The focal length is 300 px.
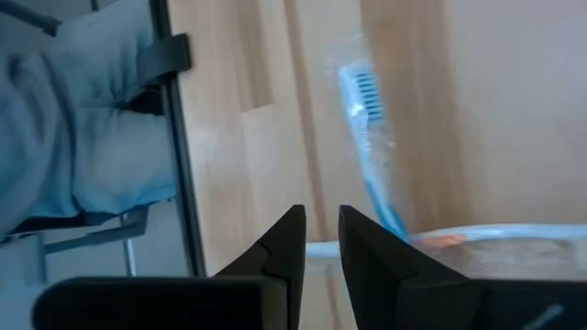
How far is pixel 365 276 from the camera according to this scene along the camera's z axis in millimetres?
75

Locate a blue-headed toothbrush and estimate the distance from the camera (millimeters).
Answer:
(368,146), 158 millimeters

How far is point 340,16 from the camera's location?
16.2 cm

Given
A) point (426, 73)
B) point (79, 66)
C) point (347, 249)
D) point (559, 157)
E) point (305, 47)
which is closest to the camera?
point (347, 249)

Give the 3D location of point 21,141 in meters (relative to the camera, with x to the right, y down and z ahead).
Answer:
(-0.529, -0.049, 0.573)

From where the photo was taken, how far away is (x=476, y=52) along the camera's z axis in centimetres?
13.2

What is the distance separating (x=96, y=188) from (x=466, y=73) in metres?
0.720

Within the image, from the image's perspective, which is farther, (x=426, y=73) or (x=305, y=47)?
(x=305, y=47)

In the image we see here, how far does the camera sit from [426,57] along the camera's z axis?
0.465 feet

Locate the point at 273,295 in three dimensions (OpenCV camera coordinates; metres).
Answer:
(-0.003, 0.019, 0.044)

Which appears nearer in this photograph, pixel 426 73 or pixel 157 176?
pixel 426 73

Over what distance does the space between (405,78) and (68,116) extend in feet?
2.289

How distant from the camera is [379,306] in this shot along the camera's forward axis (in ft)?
0.222

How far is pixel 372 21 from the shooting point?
0.503 ft

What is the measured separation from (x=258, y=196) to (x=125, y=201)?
1.947 feet

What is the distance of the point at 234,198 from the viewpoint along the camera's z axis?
208 mm

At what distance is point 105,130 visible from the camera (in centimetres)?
63.1

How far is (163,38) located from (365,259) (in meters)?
0.225
